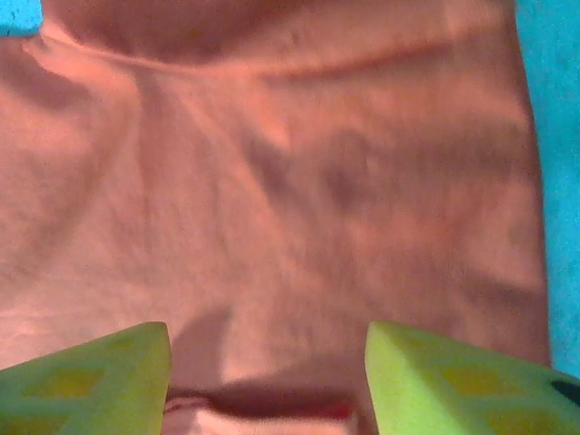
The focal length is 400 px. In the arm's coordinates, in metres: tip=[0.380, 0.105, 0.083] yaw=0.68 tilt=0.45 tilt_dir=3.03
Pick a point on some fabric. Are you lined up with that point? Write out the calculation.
Fabric: at (263, 148)
Where the gripper would land: (324, 255)
Error right in the picture: about -0.024 m
Error up in the picture: about 0.043 m
Picture right, in the arm's axes = (cos(yaw), sin(yaw)) = (cos(0.68), sin(0.68)) = (0.778, 0.629)
Picture up, in the arm's axes = (-sin(yaw), cos(yaw)) = (-0.629, 0.778)
Move = error right * picture right + error up * picture up = -0.024 * (0.778, 0.629) + 0.043 * (-0.629, 0.778) = (-0.046, 0.018) m
Goal = tip + move = (0.380, 0.105) + (-0.046, 0.018) = (0.334, 0.123) m
Distance to move = sqrt((-0.046)^2 + 0.018^2) = 0.049 m
Lined up (within 0.02 m)? 0.049 >= 0.02, so no
